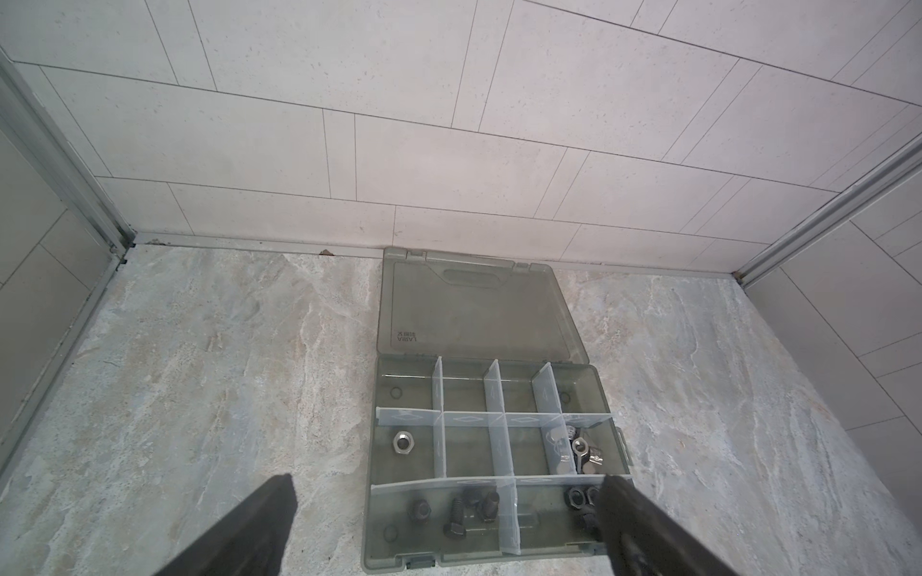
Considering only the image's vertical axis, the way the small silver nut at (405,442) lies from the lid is down.
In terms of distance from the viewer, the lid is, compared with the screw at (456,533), farther.
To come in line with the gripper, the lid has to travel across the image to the left.
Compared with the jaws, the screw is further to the right in the image.
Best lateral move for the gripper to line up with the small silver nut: left.
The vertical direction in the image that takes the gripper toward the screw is down.
